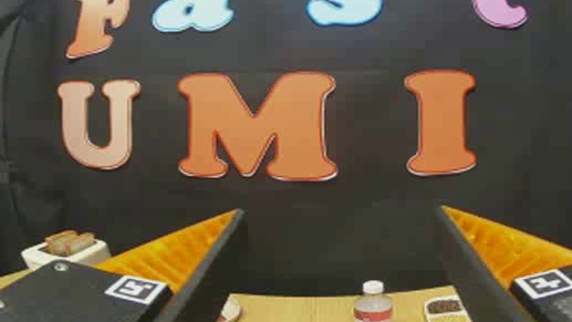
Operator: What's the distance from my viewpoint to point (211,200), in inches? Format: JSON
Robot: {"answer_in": 24.2}
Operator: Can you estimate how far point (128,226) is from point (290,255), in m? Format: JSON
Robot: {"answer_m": 0.368}
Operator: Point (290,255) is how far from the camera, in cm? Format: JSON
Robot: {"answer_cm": 60.3}
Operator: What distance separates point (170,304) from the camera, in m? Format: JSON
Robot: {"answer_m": 0.078}
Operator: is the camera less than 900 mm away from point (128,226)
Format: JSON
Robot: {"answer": true}
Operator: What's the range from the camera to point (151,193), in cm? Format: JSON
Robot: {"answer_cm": 62.8}
